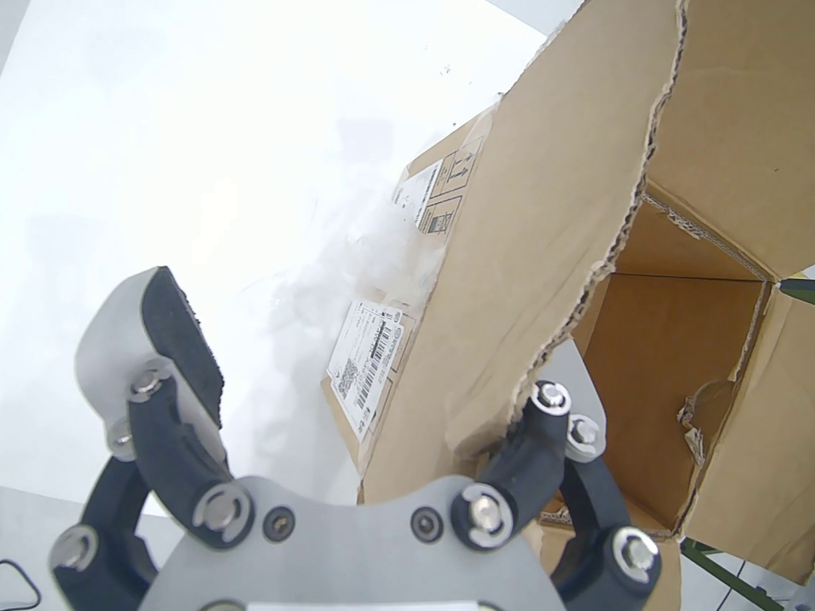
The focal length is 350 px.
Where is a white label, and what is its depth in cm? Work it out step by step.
Position in the image: (371, 336)
Edge pixels: (343, 411), (381, 305)
Span in pixels = sqrt((381 - 343)^2 + (411 - 305)^2) = 113 px
Actual span: about 8.2 cm
Distance = focal length * actual span / span in pixels = 350 * 8.2 / 113 = 25.4 cm
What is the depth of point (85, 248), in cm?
28.4
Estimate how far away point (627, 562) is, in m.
0.063
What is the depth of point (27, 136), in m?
0.267
